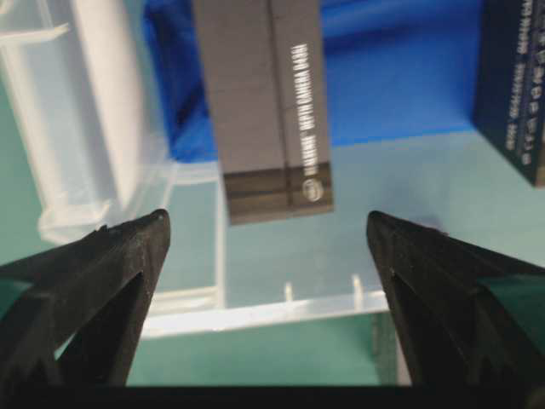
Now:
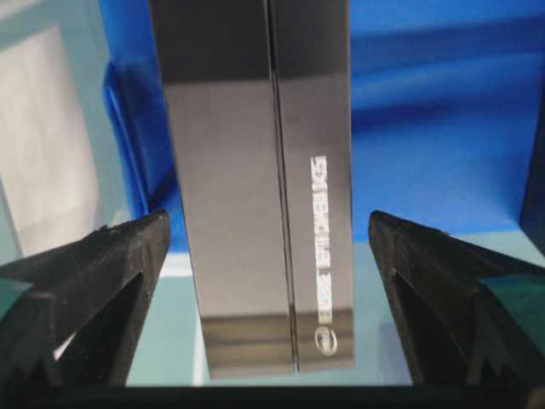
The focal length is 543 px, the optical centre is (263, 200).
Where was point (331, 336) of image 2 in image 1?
[315, 186]
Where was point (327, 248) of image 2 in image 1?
[308, 115]
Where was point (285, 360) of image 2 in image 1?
[284, 207]
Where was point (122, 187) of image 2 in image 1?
[157, 101]
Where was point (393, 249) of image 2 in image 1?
on the gripper
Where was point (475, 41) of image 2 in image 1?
out of view
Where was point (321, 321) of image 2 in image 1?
[306, 174]
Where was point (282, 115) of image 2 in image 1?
[270, 16]
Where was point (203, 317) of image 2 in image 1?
[223, 173]
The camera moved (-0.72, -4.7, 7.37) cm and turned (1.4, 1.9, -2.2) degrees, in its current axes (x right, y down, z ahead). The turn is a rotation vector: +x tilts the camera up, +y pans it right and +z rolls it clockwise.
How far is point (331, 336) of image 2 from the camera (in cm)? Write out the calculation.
Same point in image 1: (315, 186)
Lens distortion: small
With the camera's turn undone = (315, 186) rotated by (-1.4, -1.9, 2.2) degrees = (297, 201)
Disparity in y = 201 - 336 = -135 px
Pixels from centre = 201 - 200 = 1 px
Depth = (focal length * move down - pixels from centre * move ahead) / disparity = (543 * (-4.7) - 1 * 7.37) / (-135) = (-2552.1 - 7.37) / (-135) = -2559.47 / (-135) = 19.0 cm
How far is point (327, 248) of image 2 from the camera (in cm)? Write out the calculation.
Same point in image 1: (308, 115)
Lens distortion: small
With the camera's turn undone = (308, 115) rotated by (-1.4, -1.9, 2.2) degrees = (293, 130)
Disparity in y = 130 - 248 = -118 px
Pixels from centre = 130 - 200 = -70 px
Depth = (focal length * move down - pixels from centre * move ahead) / disparity = (543 * (-4.7) - (-70) * 7.37) / (-118) = (-2552.1 - (-515.9)) / (-118) = -2036.2 / (-118) = 17.3 cm
